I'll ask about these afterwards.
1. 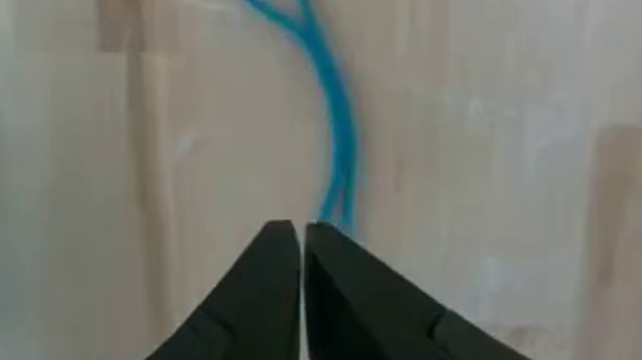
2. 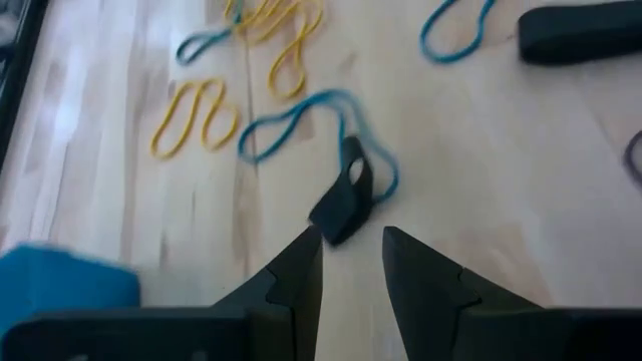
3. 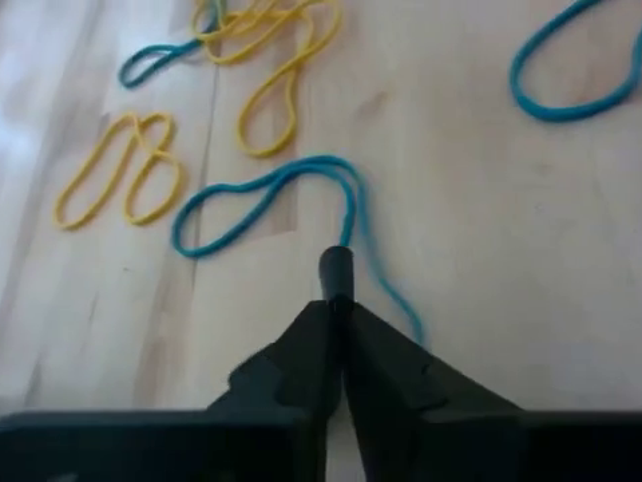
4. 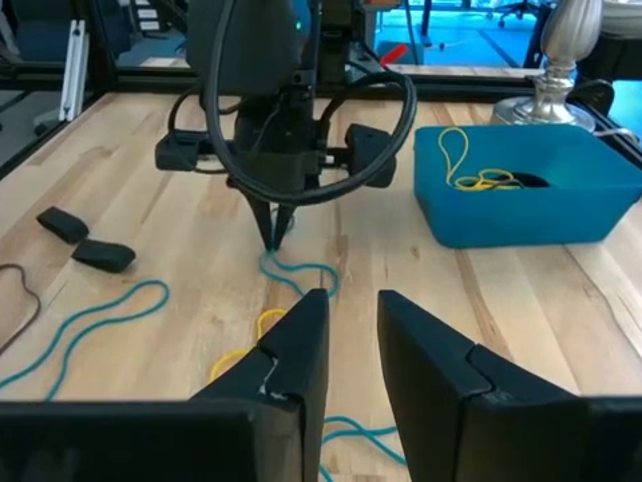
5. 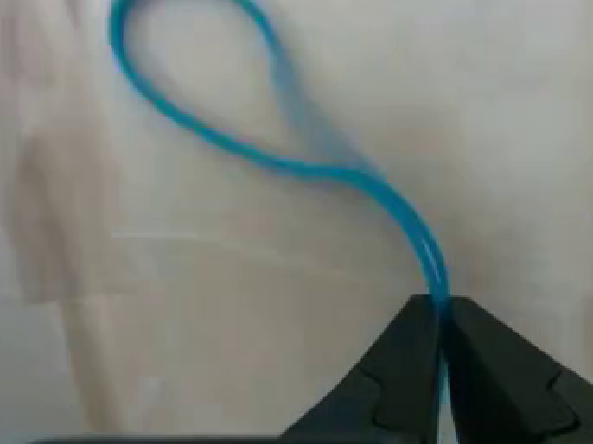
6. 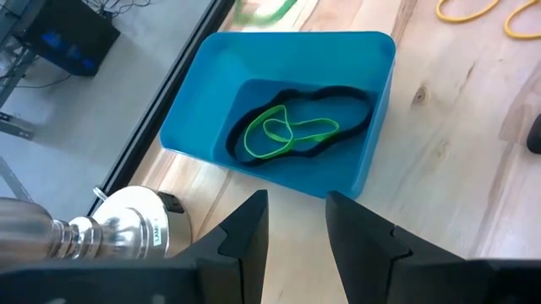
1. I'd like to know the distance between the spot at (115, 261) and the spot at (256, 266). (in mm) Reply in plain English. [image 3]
From the spot at (115, 261) to the spot at (256, 266) it is 77 mm.
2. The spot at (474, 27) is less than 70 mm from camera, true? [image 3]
No
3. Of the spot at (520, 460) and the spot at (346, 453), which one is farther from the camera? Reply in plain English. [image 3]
For the spot at (346, 453) versus the spot at (520, 460), the deeper object is the spot at (346, 453).
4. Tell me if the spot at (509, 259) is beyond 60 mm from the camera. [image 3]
Yes
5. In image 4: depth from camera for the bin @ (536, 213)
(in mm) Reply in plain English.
The depth at the bin @ (536, 213) is 375 mm.
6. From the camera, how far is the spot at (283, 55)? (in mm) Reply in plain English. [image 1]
From the lens, the spot at (283, 55) is about 151 mm away.
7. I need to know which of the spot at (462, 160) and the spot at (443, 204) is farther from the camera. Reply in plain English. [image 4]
Of the pair the spot at (462, 160) and the spot at (443, 204), the one farther out is the spot at (462, 160).
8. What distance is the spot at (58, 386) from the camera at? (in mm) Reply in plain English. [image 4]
Relative to the camera, the spot at (58, 386) sits at a depth of 282 mm.
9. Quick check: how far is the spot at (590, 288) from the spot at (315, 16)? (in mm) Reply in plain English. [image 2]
The actual distance between the spot at (590, 288) and the spot at (315, 16) is close to 225 mm.
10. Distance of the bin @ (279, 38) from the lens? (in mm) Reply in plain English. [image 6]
Looking through the camera, the bin @ (279, 38) is about 239 mm away.
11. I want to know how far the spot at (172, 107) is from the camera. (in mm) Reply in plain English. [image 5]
The distance between the lens and the spot at (172, 107) is 114 mm.
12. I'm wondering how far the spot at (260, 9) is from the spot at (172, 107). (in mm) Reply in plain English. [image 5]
The segment joining the spot at (172, 107) and the spot at (260, 9) has a length of 25 mm.
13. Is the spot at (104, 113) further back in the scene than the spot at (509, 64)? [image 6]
Yes
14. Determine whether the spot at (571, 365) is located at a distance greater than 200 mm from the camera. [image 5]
No
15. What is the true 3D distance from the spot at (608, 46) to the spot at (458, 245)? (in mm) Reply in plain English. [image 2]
Measured in 3D, the distance from the spot at (608, 46) to the spot at (458, 245) is 107 mm.
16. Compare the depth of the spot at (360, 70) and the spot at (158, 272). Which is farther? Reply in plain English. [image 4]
Checking the spot at (360, 70) against the spot at (158, 272), the farther from the camera turns out to be the spot at (360, 70).
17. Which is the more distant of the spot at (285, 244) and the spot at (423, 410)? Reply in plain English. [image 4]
Of the spot at (285, 244) and the spot at (423, 410), the one with the larger depth is the spot at (285, 244).
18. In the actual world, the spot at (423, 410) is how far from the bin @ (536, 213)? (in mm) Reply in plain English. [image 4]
The distance of the spot at (423, 410) from the bin @ (536, 213) is about 347 mm.
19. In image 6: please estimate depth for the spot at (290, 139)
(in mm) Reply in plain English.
The spot at (290, 139) sits 264 mm from the camera.
